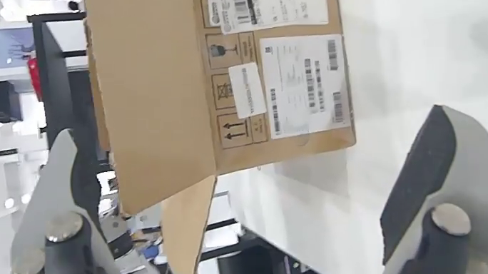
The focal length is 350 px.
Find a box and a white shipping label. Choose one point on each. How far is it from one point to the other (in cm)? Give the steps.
Box: at (202, 94), depth ≈ 32.8 cm
White shipping label: at (304, 70), depth ≈ 36.8 cm
Gap across the image ≈ 10.3 cm
Depth gap = 36.8 − 32.8 = 4.0 cm
Total distance = √(gap across the image² + depth gap²) = √(10.3² + 4.0²) = 11.0 cm
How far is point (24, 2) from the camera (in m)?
4.821
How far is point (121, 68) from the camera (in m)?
0.248
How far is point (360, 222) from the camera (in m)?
0.416
